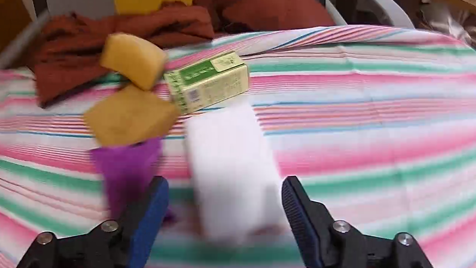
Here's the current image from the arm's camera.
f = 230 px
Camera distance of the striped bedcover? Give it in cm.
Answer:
17.4 centimeters.
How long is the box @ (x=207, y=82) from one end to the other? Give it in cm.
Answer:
It comes to about 7.2 centimeters.
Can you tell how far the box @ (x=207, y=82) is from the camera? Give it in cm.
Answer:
Looks like 20.4 centimeters.
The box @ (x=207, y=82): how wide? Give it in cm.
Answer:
4.2 centimeters wide.
